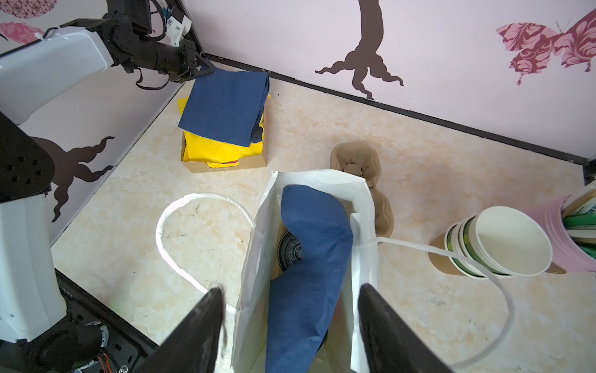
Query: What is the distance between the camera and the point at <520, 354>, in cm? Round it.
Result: 36
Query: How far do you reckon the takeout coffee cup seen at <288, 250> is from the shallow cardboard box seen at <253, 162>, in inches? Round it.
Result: 10
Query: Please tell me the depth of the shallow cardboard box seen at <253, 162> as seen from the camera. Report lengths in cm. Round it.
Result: 53
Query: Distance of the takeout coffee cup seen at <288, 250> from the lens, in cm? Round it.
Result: 34
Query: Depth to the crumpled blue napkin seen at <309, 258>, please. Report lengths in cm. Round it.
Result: 30
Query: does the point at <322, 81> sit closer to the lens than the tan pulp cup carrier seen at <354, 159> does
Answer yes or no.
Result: No
